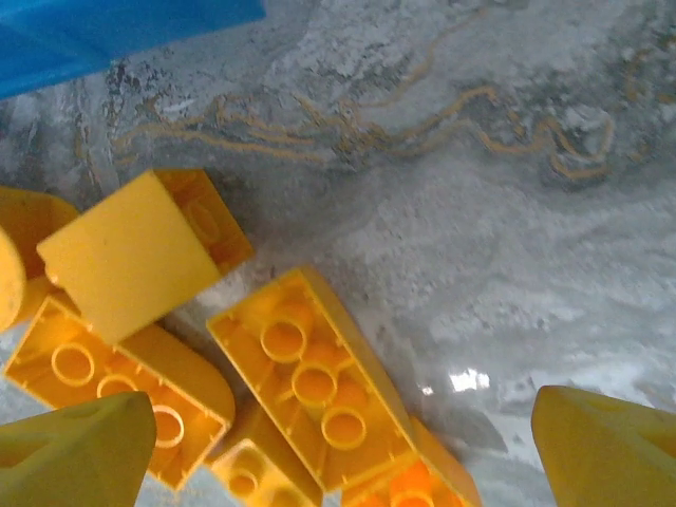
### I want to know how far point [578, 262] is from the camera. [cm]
approximately 12.6cm

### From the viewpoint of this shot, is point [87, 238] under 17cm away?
yes

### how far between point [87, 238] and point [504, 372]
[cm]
approximately 12.9cm

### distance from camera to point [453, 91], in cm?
approximately 11.9cm

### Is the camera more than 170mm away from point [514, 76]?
no

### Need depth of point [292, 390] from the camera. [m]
approximately 0.122m

